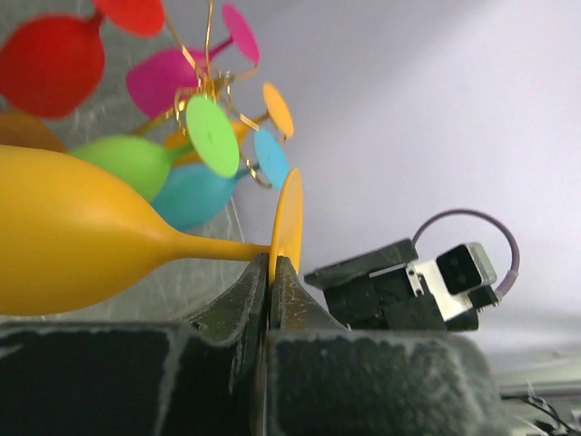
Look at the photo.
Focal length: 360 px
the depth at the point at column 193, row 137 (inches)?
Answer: Roughly 11.0 inches.
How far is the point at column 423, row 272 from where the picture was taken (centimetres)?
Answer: Roughly 35.5 centimetres.
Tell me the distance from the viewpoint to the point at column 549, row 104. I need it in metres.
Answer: Roughly 0.722 metres.
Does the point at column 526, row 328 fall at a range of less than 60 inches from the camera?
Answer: Yes.
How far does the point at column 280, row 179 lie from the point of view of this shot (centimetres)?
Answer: Roughly 40.3 centimetres.
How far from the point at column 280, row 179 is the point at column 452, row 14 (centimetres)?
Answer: Roughly 66.1 centimetres.
